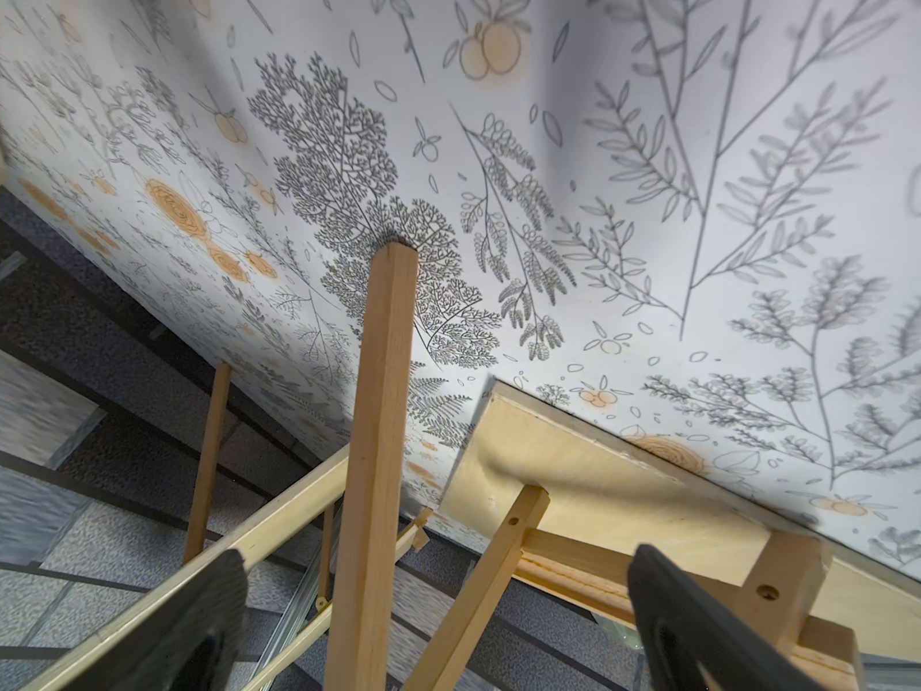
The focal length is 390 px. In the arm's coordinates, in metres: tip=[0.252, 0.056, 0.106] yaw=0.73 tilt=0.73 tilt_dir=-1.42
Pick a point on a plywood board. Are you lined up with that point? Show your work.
Plywood board: pixel (625, 500)
Where the gripper would land if lowered vertically: (558, 267)
Error right in the picture ≈ 0.092 m
Error up in the picture ≈ -0.156 m
Picture right, in the arm's axes = (cos(yaw), sin(yaw)) = (cos(0.73), sin(0.73)) = (0.745, 0.667)
Picture up, in the arm's axes = (-sin(yaw), cos(yaw)) = (-0.667, 0.745)
Move = error right × picture right + error up × picture up = 0.092 × (0.745, 0.667) + (-0.156) × (-0.667, 0.745) = (0.173, -0.055) m
Goal = tip + move = (0.252, 0.056) + (0.173, -0.055) = (0.425, 0.001) m
Distance to move = √(0.173² + (-0.055)²) = 0.182 m
Lined up (within 0.02 m)? 0.182 ≥ 0.02, so no
